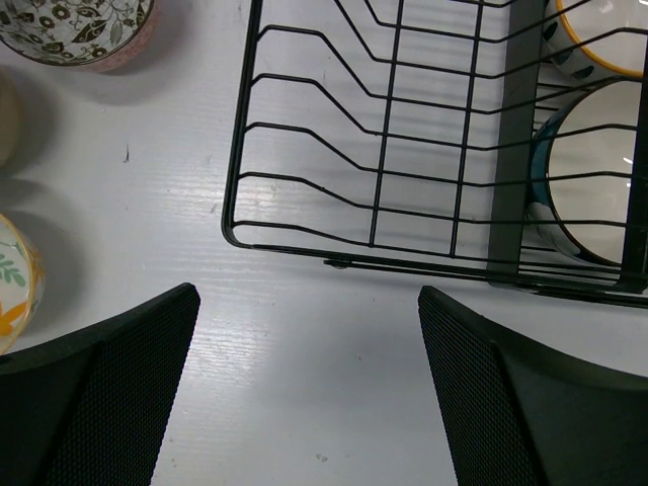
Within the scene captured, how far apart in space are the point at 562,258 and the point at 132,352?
32.3cm

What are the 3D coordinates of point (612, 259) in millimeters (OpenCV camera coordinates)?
(172, 8, 232)

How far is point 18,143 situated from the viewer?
306mm

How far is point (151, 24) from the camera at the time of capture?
0.27 meters

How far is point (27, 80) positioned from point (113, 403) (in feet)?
1.07

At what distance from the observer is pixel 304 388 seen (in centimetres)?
31.1

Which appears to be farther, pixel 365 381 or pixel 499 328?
pixel 365 381

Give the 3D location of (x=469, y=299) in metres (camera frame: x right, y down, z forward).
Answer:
(0.117, 0.043, 0.315)

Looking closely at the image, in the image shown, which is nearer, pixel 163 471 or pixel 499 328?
pixel 499 328

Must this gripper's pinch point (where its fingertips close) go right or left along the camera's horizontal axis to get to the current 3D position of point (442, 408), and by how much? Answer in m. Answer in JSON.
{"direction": "right", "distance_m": 0.043}

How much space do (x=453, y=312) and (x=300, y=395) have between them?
0.23m

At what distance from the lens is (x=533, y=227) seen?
0.31m

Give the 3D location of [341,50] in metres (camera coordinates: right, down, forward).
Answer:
(0.015, -0.156, 0.314)

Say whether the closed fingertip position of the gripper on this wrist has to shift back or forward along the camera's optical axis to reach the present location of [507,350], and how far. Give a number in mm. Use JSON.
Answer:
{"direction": "back", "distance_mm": 65}

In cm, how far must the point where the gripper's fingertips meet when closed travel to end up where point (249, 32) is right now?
12.6

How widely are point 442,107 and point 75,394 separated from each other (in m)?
0.31

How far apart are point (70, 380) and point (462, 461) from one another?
96 mm

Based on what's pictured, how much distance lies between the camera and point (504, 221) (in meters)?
0.28

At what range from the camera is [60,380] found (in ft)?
0.24

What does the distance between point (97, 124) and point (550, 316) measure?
0.39 metres

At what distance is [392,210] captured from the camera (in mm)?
311

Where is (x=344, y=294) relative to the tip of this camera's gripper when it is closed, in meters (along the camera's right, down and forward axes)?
(0.023, 0.020, 0.163)

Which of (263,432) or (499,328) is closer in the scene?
(499,328)

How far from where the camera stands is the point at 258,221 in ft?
1.02

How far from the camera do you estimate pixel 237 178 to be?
184mm
